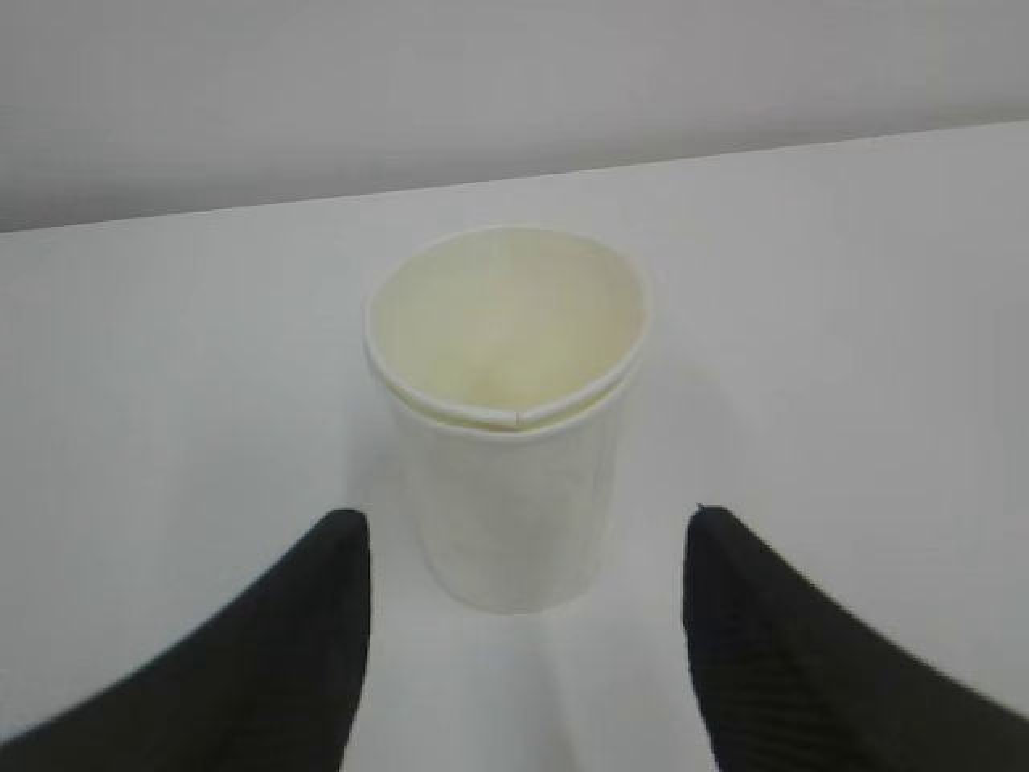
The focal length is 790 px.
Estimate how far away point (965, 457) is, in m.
0.26
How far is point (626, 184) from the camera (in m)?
0.42
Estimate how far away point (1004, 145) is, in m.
0.44
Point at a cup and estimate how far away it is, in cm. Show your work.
Location: (505, 333)
Endpoints: (451, 591), (524, 227)
Span in pixels = √((524 − 451)² + (591 − 227)²) = 371 px
Actual span ≈ 10.3 cm
Distance = focal length × actual span / span in pixels = 790 × 10.3 / 371 = 21.9 cm
